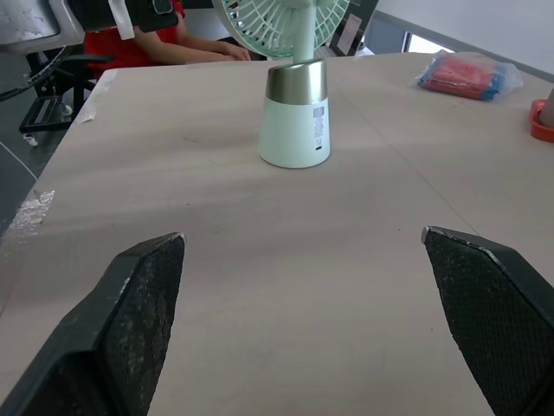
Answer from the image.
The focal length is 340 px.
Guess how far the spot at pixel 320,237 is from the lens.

Looking through the camera, the spot at pixel 320,237 is about 0.278 m away.

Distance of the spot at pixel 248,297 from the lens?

Along the camera's viewing axis, the spot at pixel 248,297 is 0.229 m out.

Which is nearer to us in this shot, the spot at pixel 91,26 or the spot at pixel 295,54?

Between the spot at pixel 91,26 and the spot at pixel 295,54, the one more in the foreground is the spot at pixel 91,26.

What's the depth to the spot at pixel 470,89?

From where the picture was taken, the spot at pixel 470,89 is about 0.510 m away.

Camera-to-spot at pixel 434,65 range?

The spot at pixel 434,65 appears at a camera distance of 0.563 m.

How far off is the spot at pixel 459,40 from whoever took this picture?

The distance between the camera and the spot at pixel 459,40 comes out to 0.840 m.

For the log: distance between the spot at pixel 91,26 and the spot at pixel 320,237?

Taking depth into account, the spot at pixel 91,26 and the spot at pixel 320,237 are 0.228 m apart.

